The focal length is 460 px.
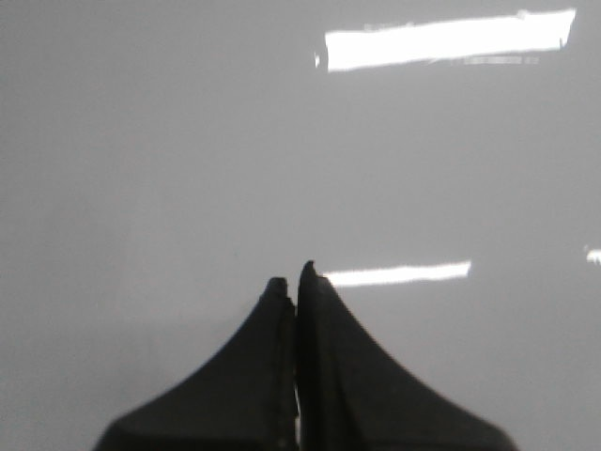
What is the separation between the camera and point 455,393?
0.433 meters

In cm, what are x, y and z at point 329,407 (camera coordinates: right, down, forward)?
(0.4, 3.3, 7.4)

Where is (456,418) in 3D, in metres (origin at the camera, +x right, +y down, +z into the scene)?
(0.021, 0.029, 0.064)

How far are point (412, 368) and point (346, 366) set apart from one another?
392 millimetres

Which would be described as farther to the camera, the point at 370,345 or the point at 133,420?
the point at 370,345

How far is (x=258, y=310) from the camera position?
0.336 ft

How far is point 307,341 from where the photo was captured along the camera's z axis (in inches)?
4.01

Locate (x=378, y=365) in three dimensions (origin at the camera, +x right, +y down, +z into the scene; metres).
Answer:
(0.014, 0.028, 0.081)

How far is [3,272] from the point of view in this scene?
1.449ft

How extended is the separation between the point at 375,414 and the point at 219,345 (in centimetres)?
39.8

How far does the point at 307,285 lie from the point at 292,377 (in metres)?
0.027

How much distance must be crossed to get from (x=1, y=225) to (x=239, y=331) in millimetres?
452

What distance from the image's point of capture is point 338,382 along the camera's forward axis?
76 mm

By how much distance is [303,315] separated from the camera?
0.350 ft

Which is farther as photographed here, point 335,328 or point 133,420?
point 335,328

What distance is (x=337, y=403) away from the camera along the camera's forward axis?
0.074m

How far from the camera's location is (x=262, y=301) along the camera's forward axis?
10.7 centimetres

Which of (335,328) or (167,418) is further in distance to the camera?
(335,328)

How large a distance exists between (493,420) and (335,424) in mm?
434

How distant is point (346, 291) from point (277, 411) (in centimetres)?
39.5

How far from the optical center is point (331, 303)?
102mm
